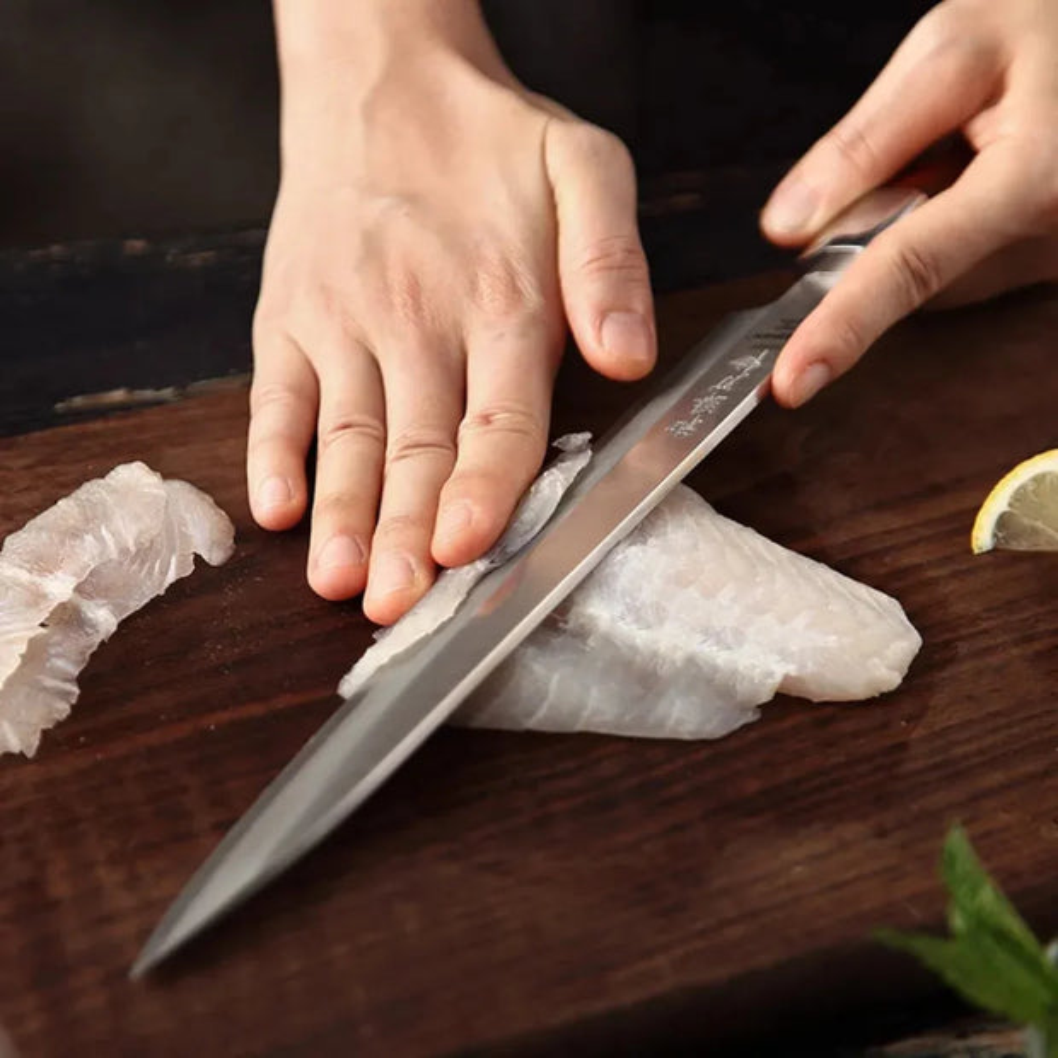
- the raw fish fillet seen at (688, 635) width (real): 65mm.
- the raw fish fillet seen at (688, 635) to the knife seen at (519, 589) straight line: 46mm.
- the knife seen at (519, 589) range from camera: 593mm.
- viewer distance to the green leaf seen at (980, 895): 469mm.
